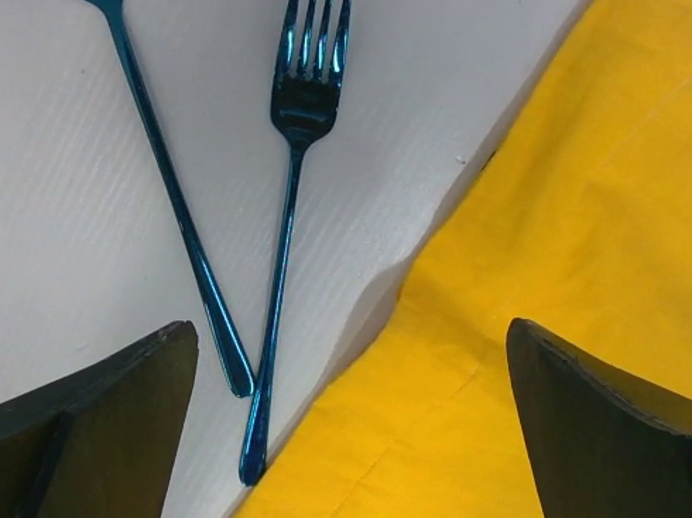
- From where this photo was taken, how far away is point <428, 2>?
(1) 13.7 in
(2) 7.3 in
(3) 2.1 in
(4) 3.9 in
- 2
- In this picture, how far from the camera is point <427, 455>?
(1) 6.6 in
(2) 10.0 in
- 2
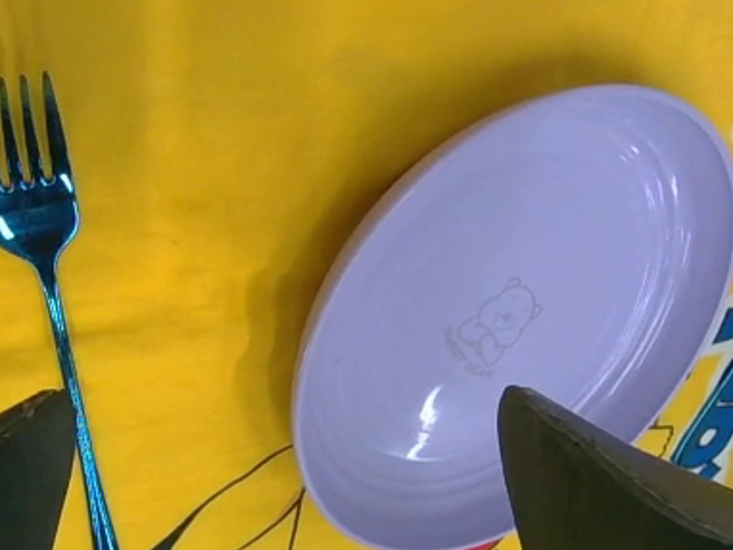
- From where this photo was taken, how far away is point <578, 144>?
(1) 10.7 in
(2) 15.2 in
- 1
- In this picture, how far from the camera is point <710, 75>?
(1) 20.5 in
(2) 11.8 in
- 2
